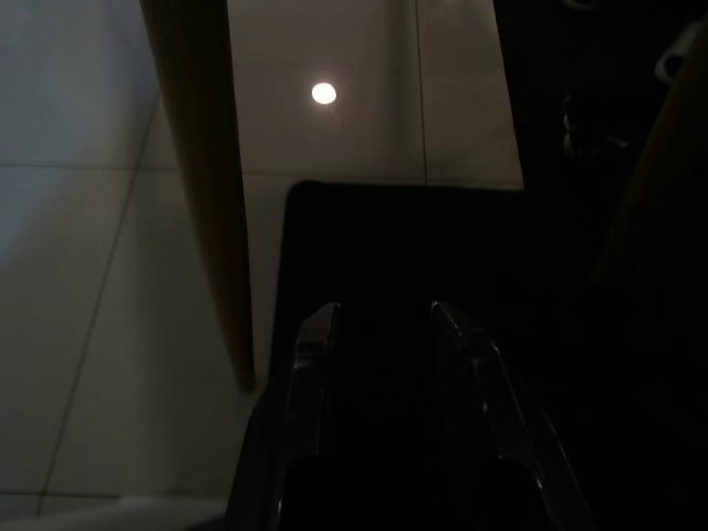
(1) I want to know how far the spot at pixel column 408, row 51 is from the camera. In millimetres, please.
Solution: 1079 mm
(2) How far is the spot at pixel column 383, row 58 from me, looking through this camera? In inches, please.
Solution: 42.1 in
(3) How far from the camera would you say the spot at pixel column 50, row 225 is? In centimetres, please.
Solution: 83.7 cm
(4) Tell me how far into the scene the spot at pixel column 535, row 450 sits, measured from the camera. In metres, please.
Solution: 0.068 m
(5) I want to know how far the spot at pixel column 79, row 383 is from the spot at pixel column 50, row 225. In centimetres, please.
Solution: 31.8 cm
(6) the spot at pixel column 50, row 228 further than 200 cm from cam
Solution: no
